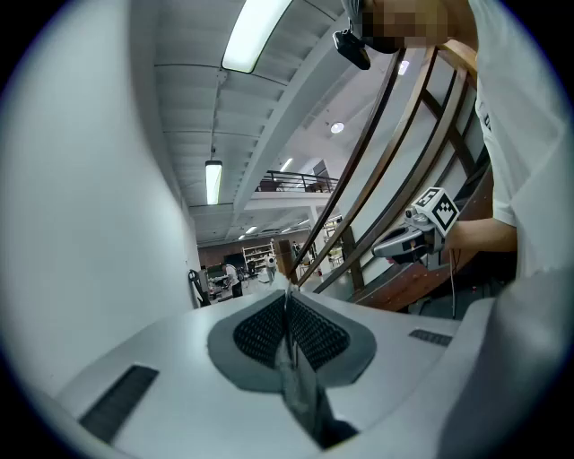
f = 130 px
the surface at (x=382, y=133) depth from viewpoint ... 1.57 meters
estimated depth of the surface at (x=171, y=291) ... 0.96 meters
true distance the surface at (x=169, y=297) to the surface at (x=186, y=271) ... 0.94 meters
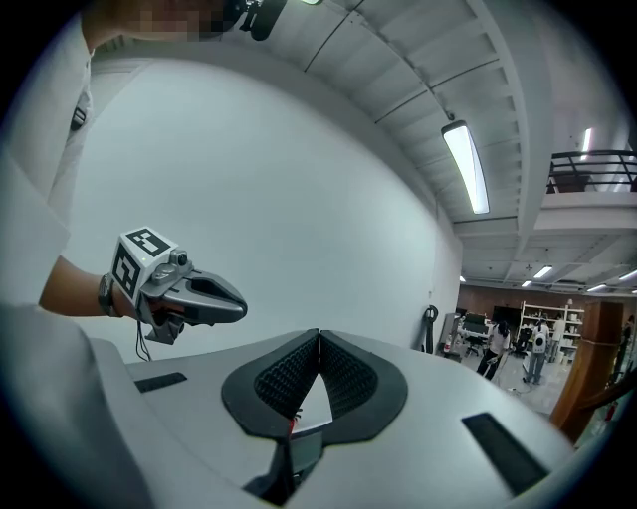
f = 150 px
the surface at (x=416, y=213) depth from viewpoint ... 1.28 meters
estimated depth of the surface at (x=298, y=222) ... 0.68 meters
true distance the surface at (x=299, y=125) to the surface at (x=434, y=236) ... 1.75 meters
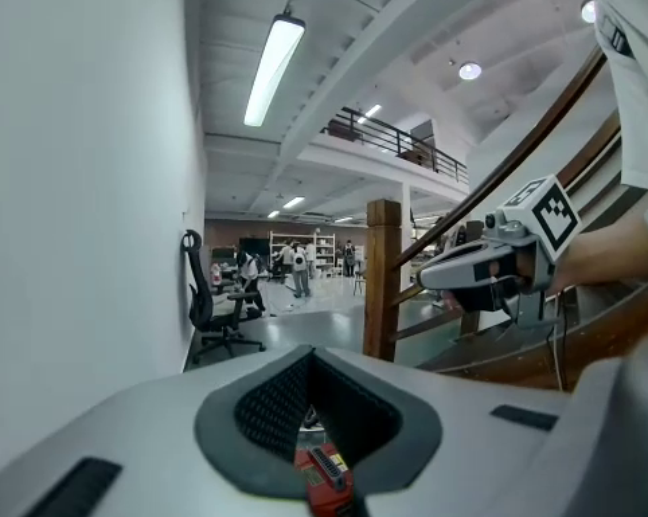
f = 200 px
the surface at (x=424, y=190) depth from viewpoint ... 4.01 meters
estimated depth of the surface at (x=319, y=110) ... 1.67 meters
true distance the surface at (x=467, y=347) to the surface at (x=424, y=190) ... 3.53 meters
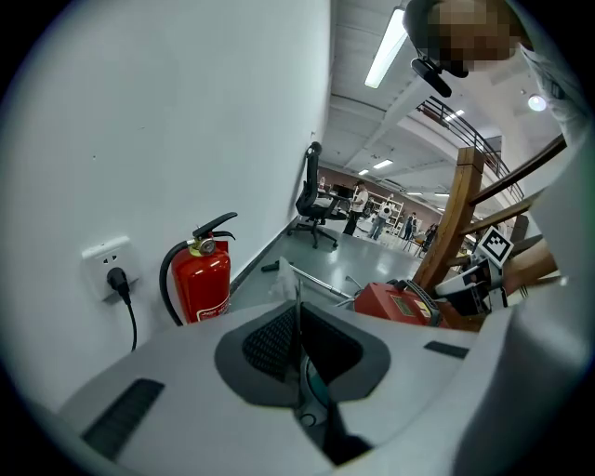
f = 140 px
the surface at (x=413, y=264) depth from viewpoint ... 2.07 meters
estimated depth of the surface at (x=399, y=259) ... 2.08 meters
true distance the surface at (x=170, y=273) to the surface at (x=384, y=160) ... 4.96 meters
